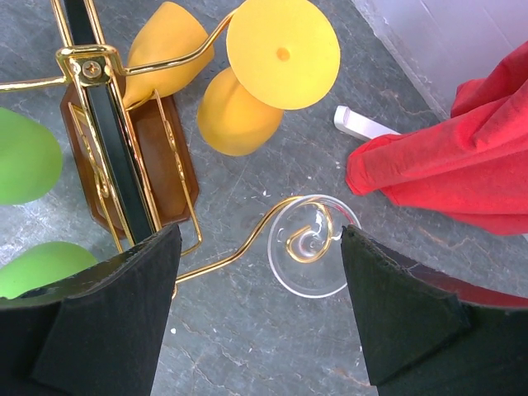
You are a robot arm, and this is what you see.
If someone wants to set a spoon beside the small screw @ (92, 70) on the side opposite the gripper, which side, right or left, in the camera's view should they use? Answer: left
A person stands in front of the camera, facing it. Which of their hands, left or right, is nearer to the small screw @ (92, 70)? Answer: right
